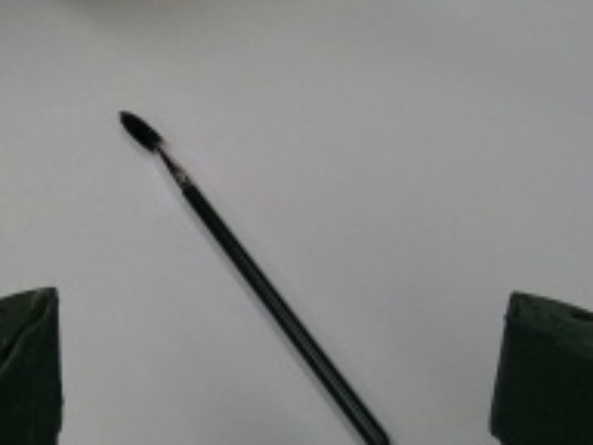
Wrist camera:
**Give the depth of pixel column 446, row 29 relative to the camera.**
Approx. 11.5 in.

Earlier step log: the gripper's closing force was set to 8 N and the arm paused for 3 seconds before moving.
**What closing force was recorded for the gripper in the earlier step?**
8 N

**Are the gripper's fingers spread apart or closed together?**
The gripper's fingers are spread apart.

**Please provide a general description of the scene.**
A slender black brush with a dark, pointed tip and a silvery section below it lies diagonally on a plain, pale surface. Two dark gripper fingers are visible at the lower left and lower right edges. A small part of a blurred, yellowish item appears at the top left edge.

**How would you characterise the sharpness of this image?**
Somewhat soft and grainy

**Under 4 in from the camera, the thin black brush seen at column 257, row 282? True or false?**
False.

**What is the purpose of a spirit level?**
A spirit level is used to check whether a surface is perfectly horizontal or vertical.

